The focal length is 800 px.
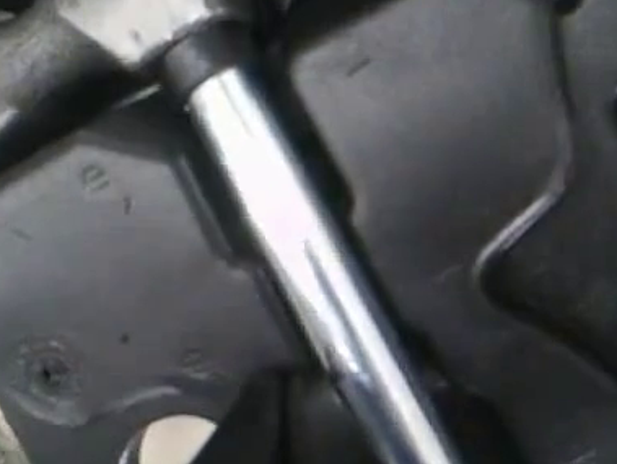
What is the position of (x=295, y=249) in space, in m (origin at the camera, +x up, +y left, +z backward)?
(-0.003, 0.002, -0.115)

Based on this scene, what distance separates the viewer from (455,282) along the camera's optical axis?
11.7 centimetres

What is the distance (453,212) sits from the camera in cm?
11.5

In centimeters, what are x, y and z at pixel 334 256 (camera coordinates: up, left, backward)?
(-0.4, -0.4, -11.5)

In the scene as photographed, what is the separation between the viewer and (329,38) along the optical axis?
11.3cm

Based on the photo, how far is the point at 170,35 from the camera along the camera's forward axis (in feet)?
0.367

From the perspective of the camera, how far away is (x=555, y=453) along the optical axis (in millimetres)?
119

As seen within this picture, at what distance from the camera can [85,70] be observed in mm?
118

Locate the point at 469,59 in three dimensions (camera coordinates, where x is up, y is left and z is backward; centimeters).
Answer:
(2.3, -2.2, -11.0)

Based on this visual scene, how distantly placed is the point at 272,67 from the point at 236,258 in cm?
2.8

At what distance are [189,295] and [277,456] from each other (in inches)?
1.45

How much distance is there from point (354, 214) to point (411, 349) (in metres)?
0.022

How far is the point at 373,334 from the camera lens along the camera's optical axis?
116mm

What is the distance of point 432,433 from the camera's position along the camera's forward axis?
0.118 metres

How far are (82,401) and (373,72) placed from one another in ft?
0.230

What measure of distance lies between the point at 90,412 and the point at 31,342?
0.049 feet

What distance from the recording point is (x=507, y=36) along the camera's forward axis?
0.108 metres

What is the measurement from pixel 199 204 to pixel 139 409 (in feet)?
0.117
